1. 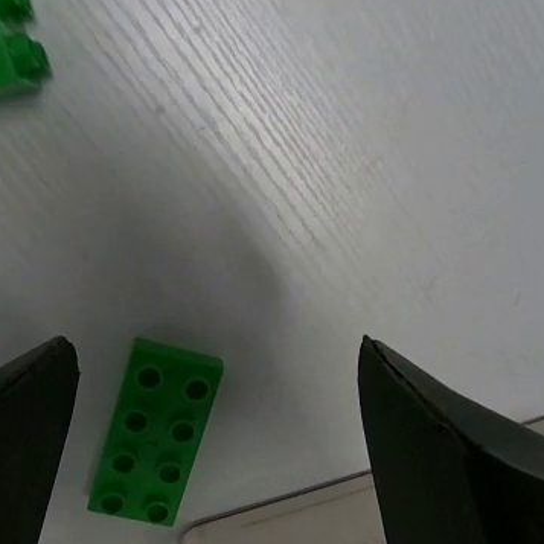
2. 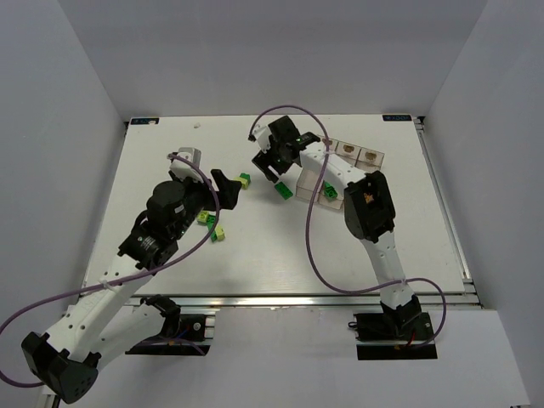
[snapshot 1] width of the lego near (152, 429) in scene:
3.1 centimeters
